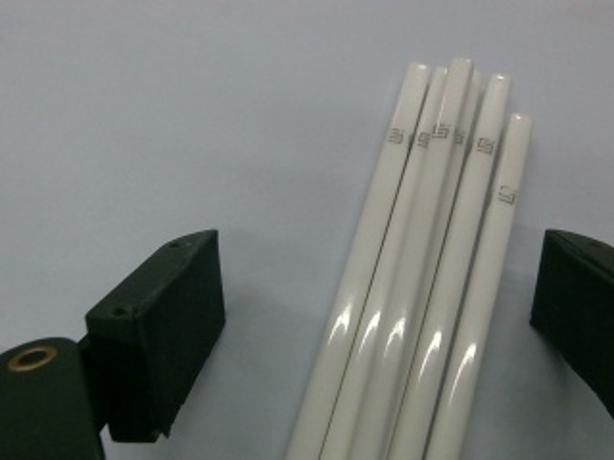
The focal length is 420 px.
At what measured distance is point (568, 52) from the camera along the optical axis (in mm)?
139

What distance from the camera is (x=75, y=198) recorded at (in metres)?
0.125

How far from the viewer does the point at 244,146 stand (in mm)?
129

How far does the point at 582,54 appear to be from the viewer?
138 mm

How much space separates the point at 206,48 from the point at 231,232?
0.249 feet

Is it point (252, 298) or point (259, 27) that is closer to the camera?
point (252, 298)

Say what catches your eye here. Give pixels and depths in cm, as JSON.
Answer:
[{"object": "pale blue cloth", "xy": [131, 115], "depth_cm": 13.8}]

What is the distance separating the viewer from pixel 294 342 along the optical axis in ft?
0.330

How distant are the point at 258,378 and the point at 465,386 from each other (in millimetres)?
46

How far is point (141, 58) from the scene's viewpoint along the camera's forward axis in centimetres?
15.1

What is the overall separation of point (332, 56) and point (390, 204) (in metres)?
0.066

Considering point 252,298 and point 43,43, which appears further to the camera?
point 43,43

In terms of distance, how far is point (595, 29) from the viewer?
0.143 meters

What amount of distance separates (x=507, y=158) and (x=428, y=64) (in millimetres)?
48

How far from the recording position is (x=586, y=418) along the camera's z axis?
0.285 ft

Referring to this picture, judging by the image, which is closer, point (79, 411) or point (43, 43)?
point (79, 411)

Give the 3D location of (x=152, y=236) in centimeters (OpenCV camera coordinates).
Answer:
(-4.1, 0.2, 11.7)

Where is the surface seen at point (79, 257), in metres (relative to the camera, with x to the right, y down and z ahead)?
(-0.060, 0.007, 0.116)
